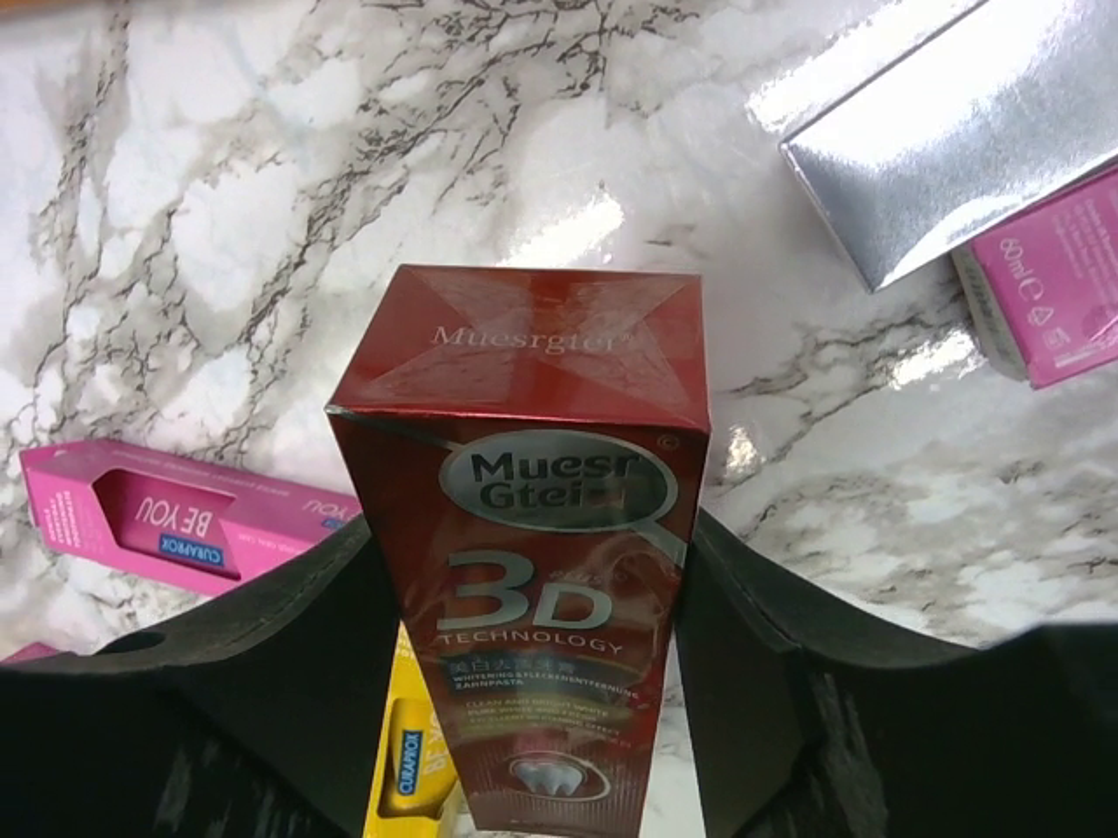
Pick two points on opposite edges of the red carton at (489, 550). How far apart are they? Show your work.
Actual span ~ 5.2 cm
Edges: (382, 547), (685, 557)
Apparent span = sqrt((685 - 382)**2 + (557 - 547)**2) = 303 px
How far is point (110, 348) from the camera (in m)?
0.278
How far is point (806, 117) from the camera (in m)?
0.175
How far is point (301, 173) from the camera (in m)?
0.226
